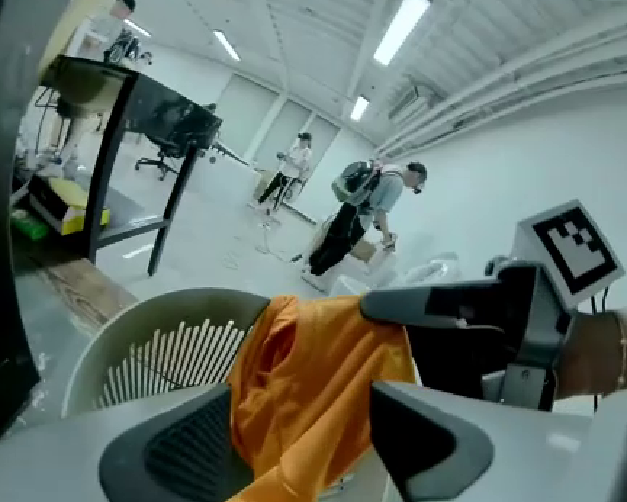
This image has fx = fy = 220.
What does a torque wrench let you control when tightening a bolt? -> It lets you control how much turning force is applied to the bolt.
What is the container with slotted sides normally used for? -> It is normally used for holding things such as laundry or other loose items.
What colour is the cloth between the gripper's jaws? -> The cloth is orange.
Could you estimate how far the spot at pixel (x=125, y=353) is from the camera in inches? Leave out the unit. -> 6.9
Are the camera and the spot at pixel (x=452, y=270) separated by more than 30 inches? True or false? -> true
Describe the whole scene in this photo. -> A gripper holds a piece of fabric by a slotted basket in a bright, white-walled room. Several people are standing or working in the background, one of them leaning forward with a backpack on. There is a dark table on the left, and long lights are mounted on the ceiling.
